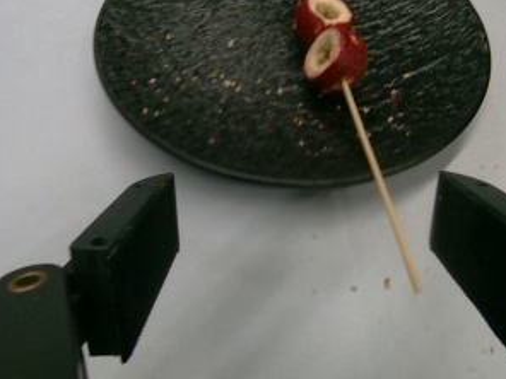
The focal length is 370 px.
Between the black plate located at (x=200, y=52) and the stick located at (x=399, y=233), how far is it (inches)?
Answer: 5.4 inches
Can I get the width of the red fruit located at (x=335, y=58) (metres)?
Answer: 0.030 metres
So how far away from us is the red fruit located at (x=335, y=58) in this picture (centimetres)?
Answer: 17.0 centimetres
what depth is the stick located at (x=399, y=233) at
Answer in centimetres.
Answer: 15.8 centimetres
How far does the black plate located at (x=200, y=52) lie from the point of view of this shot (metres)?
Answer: 0.200 metres
